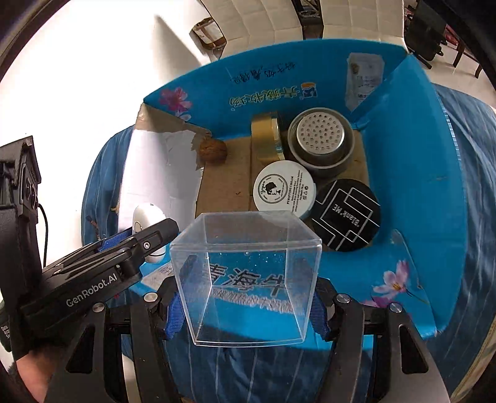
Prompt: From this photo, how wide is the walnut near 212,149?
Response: Roughly 40 mm.

